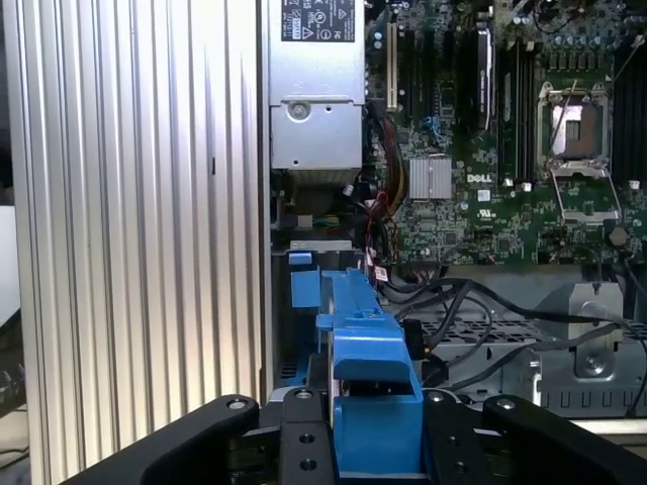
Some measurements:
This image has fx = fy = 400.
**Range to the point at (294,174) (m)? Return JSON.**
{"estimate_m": 0.311}

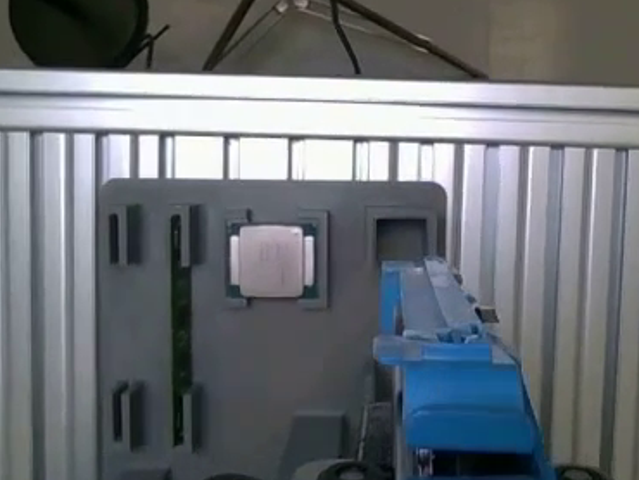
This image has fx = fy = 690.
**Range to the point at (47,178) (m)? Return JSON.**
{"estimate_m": 0.425}

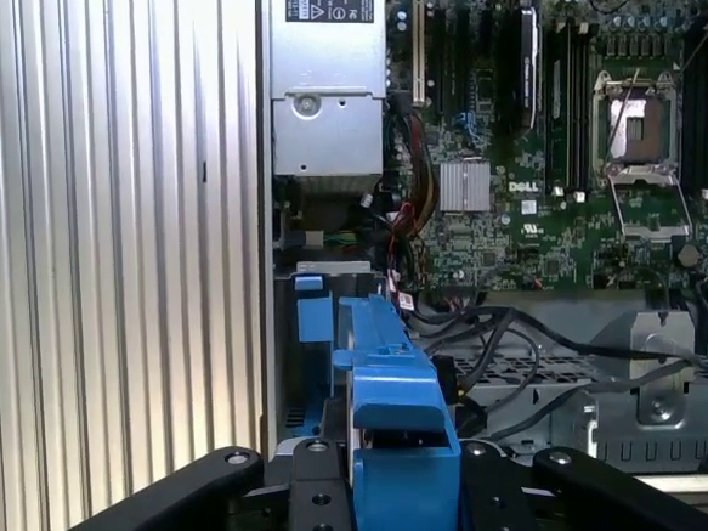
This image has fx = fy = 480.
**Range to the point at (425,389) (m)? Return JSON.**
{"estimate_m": 0.104}

